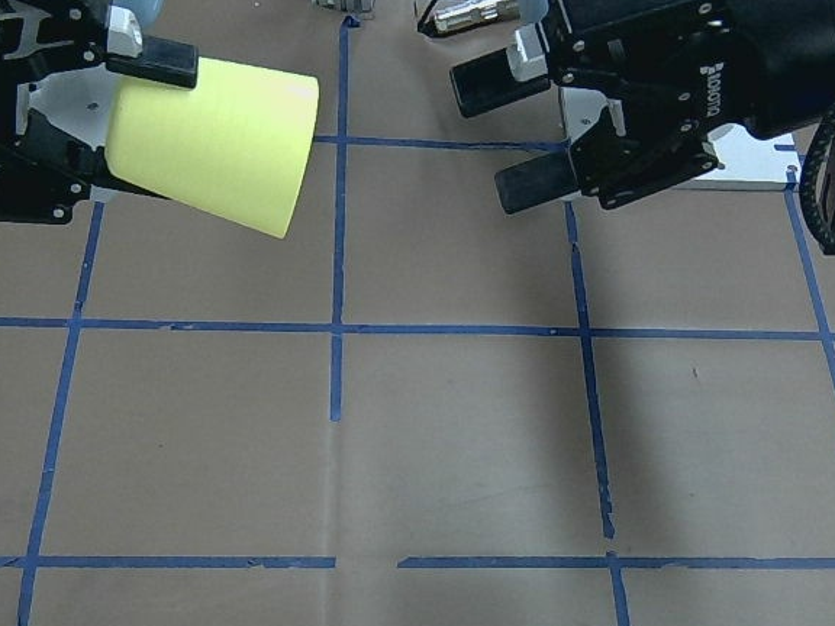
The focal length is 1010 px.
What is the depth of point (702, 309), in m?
0.998
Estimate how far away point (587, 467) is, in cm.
91.1
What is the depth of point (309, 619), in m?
0.827
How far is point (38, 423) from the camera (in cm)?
90.7
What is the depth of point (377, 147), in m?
1.089
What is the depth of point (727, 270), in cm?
103.2
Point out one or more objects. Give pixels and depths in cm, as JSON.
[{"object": "silver cylindrical connector", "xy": [454, 18], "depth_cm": 116.6}]
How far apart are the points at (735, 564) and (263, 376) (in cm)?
45.4
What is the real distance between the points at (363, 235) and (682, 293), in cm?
32.6
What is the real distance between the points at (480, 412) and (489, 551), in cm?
13.9
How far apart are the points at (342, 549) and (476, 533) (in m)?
0.115
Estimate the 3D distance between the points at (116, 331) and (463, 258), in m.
0.348
